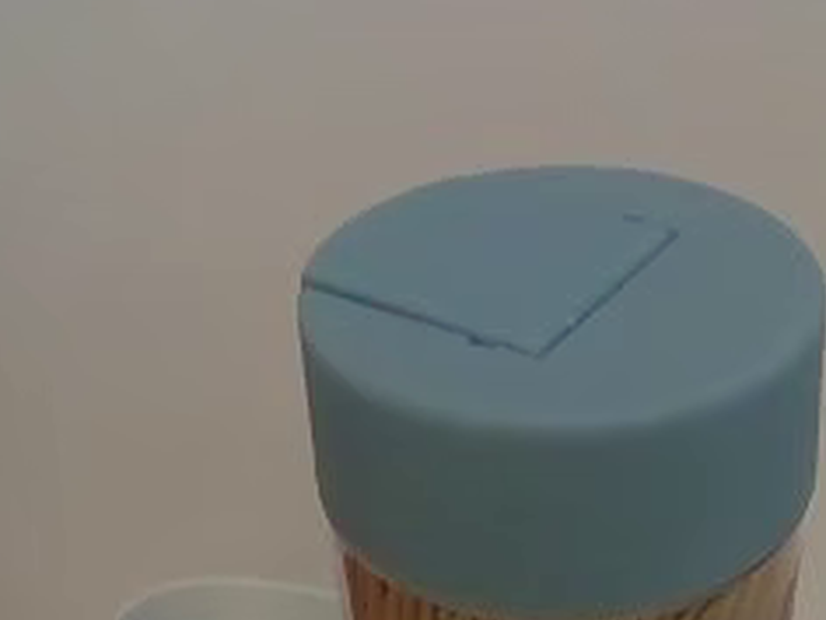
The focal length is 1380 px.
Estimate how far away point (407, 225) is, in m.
0.124
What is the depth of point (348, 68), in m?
0.381
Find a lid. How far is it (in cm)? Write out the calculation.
Position in the image: (558, 355)
Endpoints: (309, 394), (817, 394)
Size in pixels = 817 - 309 = 508 px
True size ≈ 4.1 cm
Distance from the camera = focal length * true size / size in pixels = 1380 * 4.1 / 508 = 11.1 cm
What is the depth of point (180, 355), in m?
0.416
